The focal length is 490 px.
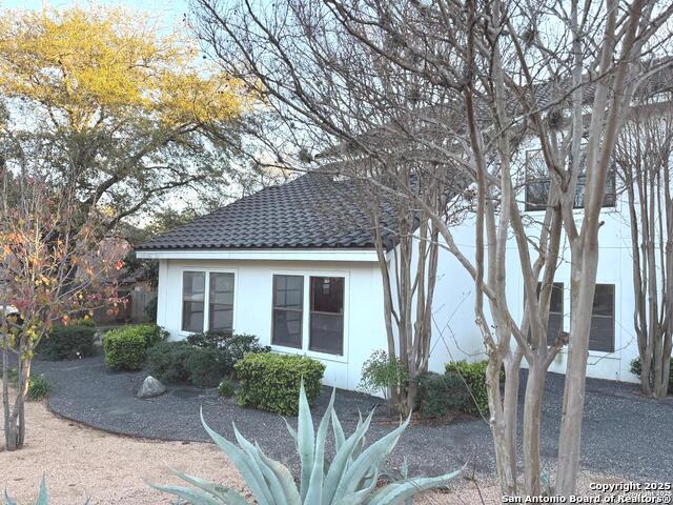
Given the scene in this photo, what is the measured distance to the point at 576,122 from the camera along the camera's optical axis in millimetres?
2295

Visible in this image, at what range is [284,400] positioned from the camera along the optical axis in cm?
724

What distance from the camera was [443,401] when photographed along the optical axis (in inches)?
268

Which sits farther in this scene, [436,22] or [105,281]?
[105,281]

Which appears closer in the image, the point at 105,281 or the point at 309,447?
the point at 309,447

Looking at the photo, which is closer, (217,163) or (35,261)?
(35,261)

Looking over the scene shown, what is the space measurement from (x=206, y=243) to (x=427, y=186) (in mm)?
6555

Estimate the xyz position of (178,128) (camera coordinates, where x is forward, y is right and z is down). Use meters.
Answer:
(15.03, -4.85, -3.79)

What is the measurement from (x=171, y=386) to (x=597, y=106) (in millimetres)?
8647

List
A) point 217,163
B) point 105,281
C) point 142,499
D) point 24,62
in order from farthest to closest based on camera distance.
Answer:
point 217,163 > point 24,62 > point 105,281 > point 142,499

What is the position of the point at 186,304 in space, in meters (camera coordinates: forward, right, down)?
(11.91, -3.64, 1.26)

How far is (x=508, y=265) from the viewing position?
11227mm

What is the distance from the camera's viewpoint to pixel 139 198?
1516 centimetres

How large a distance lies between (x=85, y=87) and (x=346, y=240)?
32.1ft

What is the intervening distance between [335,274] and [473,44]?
7233 millimetres

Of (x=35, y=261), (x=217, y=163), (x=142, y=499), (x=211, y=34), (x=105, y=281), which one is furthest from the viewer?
(x=217, y=163)

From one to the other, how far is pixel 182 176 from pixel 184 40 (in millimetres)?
4213

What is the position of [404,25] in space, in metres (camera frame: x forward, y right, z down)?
(2.67, 0.37, -1.23)

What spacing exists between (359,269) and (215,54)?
5.82 m

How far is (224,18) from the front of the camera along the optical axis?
316 cm

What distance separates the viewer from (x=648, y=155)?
8.41m

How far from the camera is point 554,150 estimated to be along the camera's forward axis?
2.44 m

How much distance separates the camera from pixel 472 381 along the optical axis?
23.9 ft
